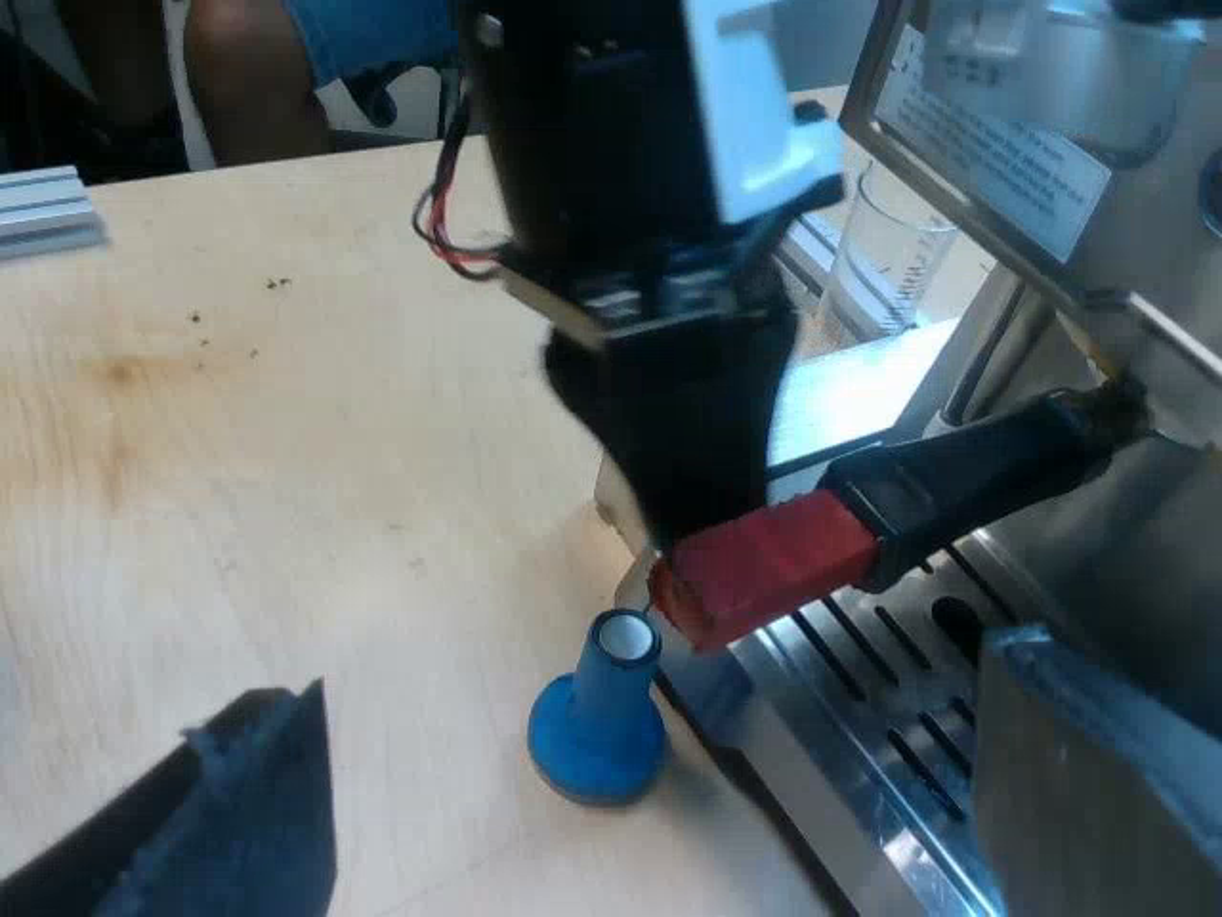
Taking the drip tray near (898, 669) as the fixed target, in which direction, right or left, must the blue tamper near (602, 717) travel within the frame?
Right.
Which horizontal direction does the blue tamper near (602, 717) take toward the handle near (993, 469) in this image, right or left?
Right.
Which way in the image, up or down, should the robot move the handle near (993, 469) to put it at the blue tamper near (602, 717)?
Down.
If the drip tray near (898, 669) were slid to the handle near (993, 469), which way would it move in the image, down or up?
Up.
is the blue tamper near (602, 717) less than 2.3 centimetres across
No.
